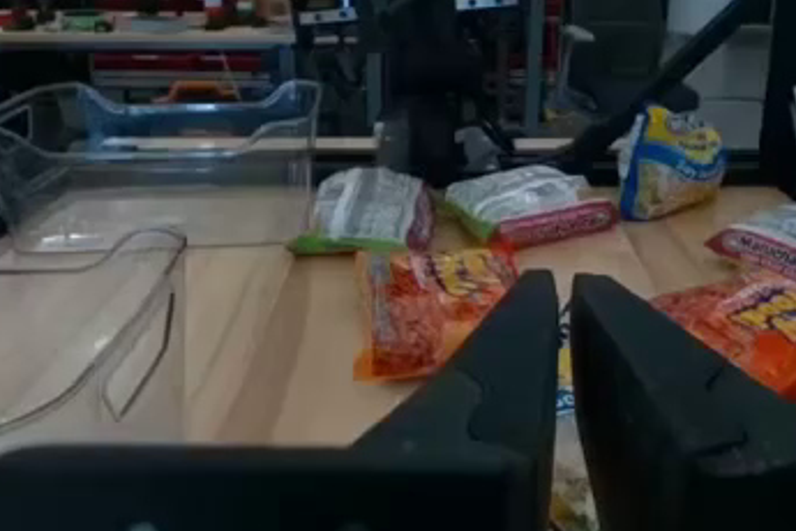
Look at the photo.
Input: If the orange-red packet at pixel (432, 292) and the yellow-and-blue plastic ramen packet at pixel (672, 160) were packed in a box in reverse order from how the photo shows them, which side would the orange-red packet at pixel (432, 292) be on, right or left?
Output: right
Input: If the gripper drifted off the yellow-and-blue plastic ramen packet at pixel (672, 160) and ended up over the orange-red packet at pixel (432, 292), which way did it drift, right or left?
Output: left
